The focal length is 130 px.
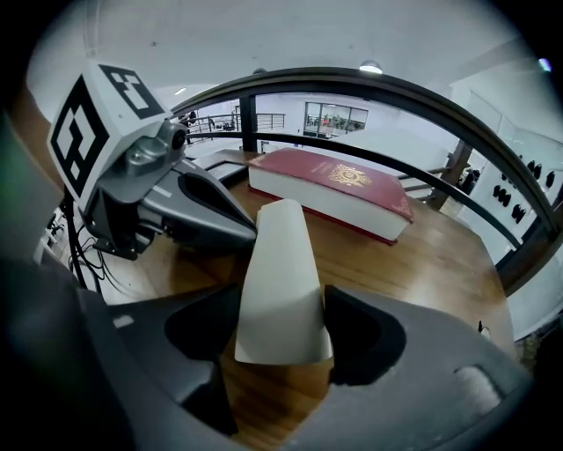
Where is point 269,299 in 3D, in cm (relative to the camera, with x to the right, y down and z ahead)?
(-0.8, 5.5, 8.7)

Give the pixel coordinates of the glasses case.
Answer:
(277, 252)

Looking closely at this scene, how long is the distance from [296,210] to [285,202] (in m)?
0.019

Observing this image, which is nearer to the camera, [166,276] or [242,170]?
[166,276]

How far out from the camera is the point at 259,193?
0.243 meters

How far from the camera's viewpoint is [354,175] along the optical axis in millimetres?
208

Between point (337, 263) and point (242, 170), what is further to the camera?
point (242, 170)

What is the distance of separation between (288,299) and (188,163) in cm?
16.1

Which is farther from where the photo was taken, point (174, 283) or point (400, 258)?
point (400, 258)

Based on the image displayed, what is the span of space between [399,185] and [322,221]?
0.551ft

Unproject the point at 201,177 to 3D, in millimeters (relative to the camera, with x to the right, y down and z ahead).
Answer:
(-82, -46, 122)

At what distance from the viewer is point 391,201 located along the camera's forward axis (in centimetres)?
15.0

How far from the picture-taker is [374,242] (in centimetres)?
16.4

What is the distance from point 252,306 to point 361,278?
4.61 inches

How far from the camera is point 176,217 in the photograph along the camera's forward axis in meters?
0.078

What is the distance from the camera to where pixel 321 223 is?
7.56 inches

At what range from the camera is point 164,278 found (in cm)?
11.8

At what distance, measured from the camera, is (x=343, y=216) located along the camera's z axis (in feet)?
0.606
